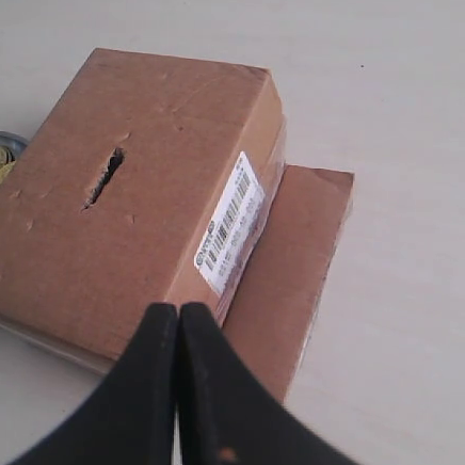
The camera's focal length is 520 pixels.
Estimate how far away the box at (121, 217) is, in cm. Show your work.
Actual size ≈ 19.4 cm
Edges: (56, 349), (200, 61)
Size in the image = √((200 − 56)² + (349 − 61)²) = 322 px
Distance = focal length × actual size ÷ size in the image = 520 × 19.4 ÷ 322 = 31.3 cm
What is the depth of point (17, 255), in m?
0.291
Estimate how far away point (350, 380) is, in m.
0.313
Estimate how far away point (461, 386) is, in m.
0.297
